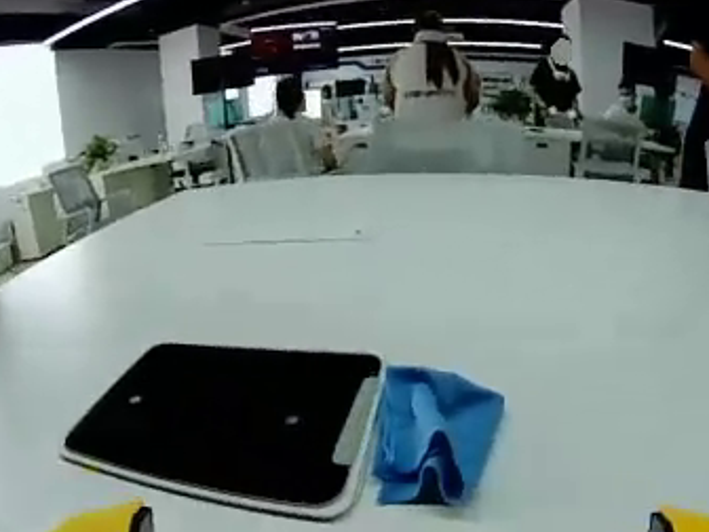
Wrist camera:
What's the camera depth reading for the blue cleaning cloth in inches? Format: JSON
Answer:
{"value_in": 9.4}
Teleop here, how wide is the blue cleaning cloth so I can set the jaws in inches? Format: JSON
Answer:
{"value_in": 2.8}
